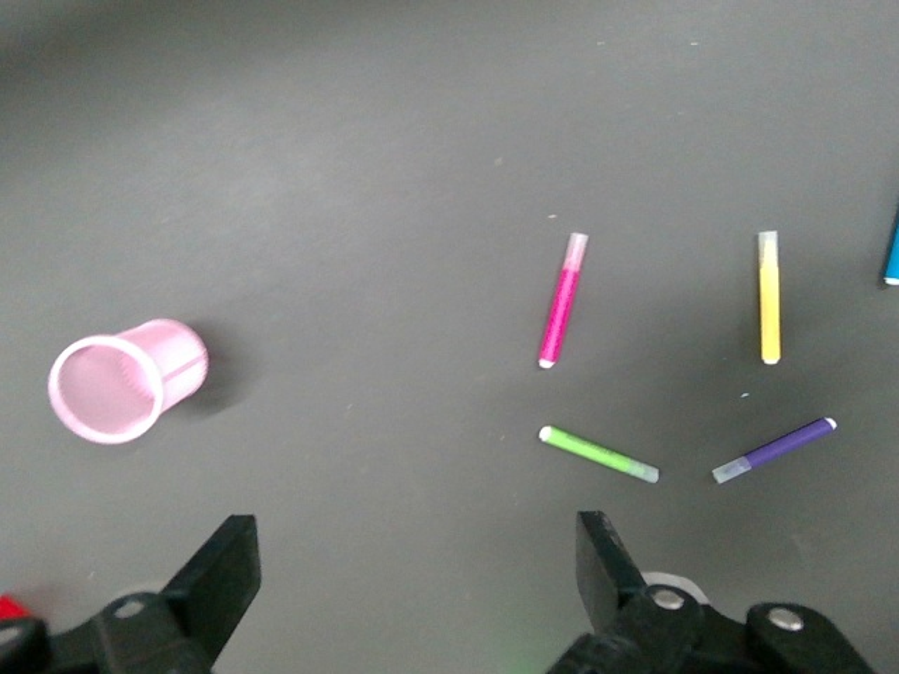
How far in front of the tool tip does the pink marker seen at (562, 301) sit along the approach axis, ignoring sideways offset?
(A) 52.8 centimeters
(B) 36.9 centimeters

B

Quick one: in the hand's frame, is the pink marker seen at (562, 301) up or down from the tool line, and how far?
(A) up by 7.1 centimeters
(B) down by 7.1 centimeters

A

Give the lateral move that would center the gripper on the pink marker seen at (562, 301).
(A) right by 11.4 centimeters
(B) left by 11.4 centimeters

A

